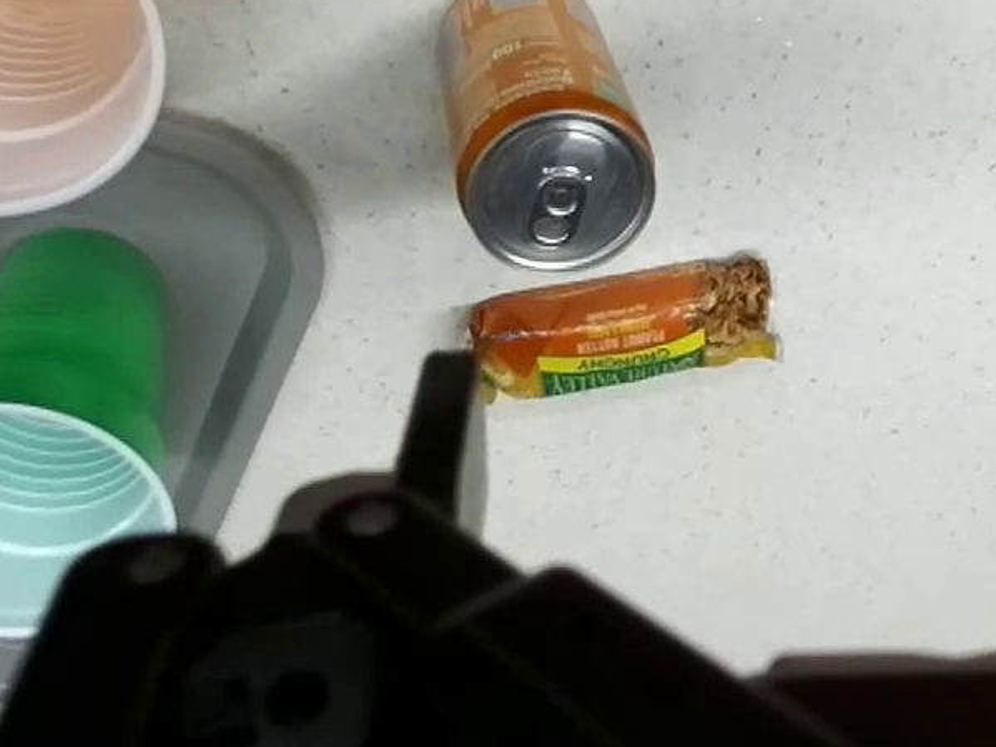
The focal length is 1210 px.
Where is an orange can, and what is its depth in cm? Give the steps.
Position in the image: (546, 133)
Edge pixels: (450, 132), (632, 107)
Size in pixels = sqrt((632 - 450)^2 + (132 - 107)^2) = 184 px
Physical size ≈ 5.2 cm
Distance = focal length * physical size / size in pixels = 1210 * 5.2 / 184 = 34.2 cm
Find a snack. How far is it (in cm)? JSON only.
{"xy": [619, 330], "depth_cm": 46.9}
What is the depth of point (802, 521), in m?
0.585
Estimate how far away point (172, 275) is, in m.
0.450
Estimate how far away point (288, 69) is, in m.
0.415
